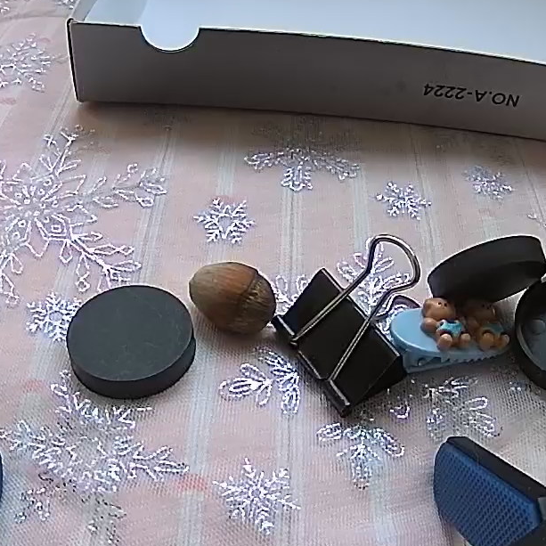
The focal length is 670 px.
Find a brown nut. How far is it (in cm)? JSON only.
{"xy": [231, 299], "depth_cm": 17.2}
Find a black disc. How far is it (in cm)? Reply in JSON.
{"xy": [129, 343], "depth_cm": 16.9}
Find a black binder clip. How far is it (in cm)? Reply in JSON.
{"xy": [341, 331], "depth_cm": 16.7}
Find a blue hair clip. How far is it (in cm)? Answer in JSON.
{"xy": [450, 336], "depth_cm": 16.2}
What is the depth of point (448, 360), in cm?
16.6
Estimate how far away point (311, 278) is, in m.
0.194
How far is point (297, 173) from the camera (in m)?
0.224
